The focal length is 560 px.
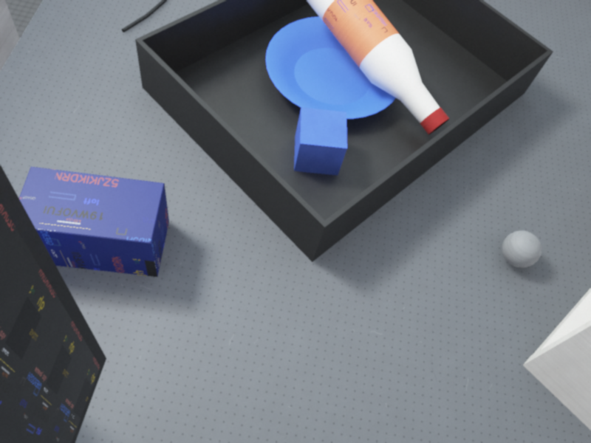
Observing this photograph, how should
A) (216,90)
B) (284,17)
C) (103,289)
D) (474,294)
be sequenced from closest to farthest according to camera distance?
(103,289)
(474,294)
(216,90)
(284,17)

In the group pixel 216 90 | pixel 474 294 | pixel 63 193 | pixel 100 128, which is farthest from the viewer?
pixel 216 90

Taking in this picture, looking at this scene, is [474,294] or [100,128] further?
[100,128]

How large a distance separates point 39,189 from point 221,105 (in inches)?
9.71

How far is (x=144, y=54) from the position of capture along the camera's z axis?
2.014 feet

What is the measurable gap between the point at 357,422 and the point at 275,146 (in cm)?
31.6

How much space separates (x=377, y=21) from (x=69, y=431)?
1.736 ft

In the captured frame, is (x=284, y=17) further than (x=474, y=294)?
Yes

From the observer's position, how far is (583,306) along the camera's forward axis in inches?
23.05

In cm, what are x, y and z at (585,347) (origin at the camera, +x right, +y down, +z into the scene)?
(24.8, 10.8, 47.9)

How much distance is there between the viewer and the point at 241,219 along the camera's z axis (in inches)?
23.67

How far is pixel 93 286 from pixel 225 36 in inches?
14.03

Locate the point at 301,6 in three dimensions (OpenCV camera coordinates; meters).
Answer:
(0.009, -0.299, 0.779)

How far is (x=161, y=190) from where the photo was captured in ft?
1.71

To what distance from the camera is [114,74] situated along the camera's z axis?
0.68 metres

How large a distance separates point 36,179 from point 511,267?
49.2 centimetres

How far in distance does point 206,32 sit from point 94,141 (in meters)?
0.19

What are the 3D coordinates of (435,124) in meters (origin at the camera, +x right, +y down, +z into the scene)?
(0.163, -0.113, 0.652)

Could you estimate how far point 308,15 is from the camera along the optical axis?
2.537ft

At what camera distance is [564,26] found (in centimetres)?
84.1

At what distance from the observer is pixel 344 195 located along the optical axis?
24.84 inches

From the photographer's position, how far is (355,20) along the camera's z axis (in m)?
0.65

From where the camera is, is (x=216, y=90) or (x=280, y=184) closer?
(x=280, y=184)
